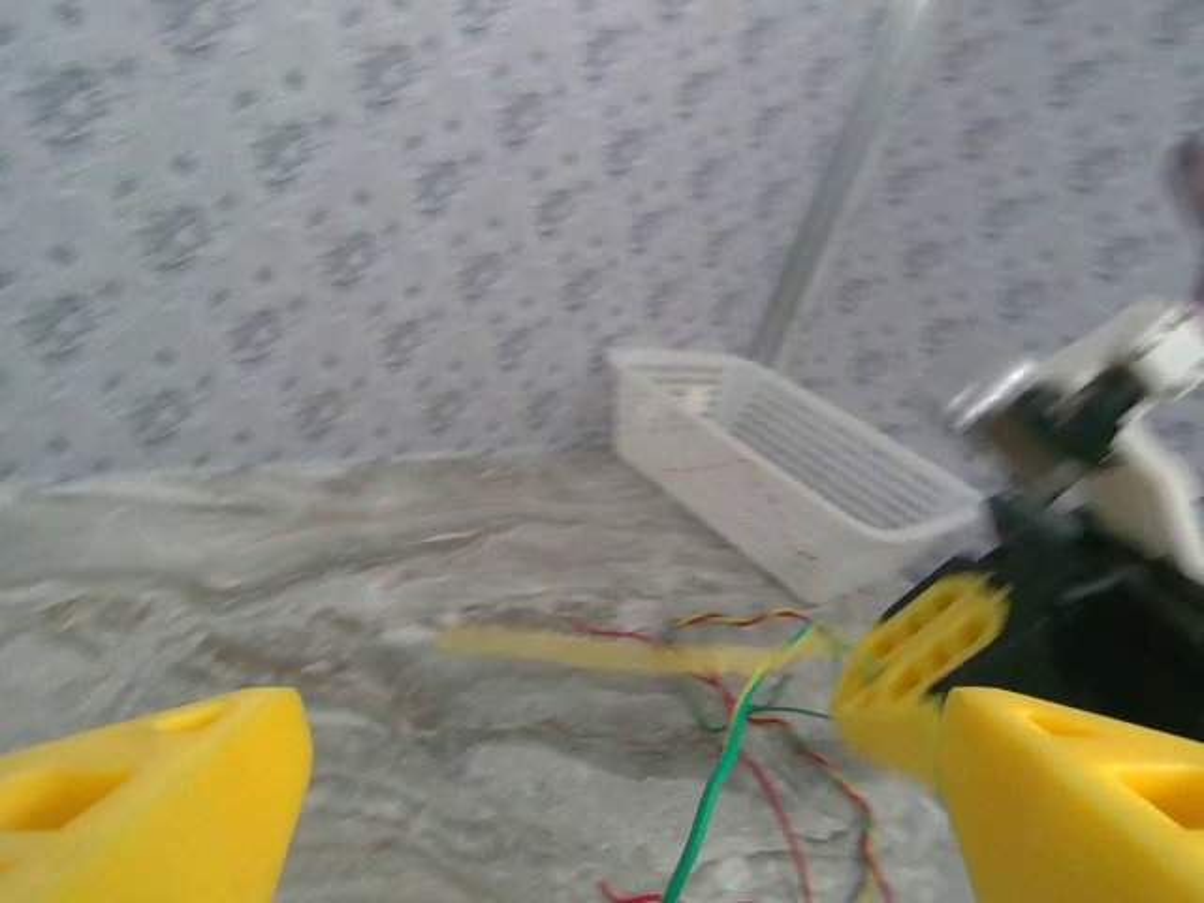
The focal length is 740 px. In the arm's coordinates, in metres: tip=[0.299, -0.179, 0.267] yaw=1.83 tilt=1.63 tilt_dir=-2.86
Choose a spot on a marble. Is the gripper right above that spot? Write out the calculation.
Marble: at (478, 779)
Going straight down, the gripper lands: below the picture
Error right in the picture: about 0.001 m
Error up in the picture: about 0.214 m
Picture right, in the arm's axes = (cos(yaw), sin(yaw)) = (cos(1.83), sin(1.83)) = (-0.256, 0.967)
Picture up, in the arm's axes = (-sin(yaw), cos(yaw)) = (-0.967, -0.256)
Move = error right * picture right + error up * picture up = 0.001 * (-0.256, 0.967) + 0.214 * (-0.967, -0.256) = (-0.207, -0.054) m
Target = tip + move = (0.299, -0.179) + (-0.207, -0.054) = (0.092, -0.233) m
Distance to move = sqrt((-0.207)^2 + (-0.054)^2) = 0.214 m
Lined up (within 0.02 m)? 0.214 >= 0.02, so no
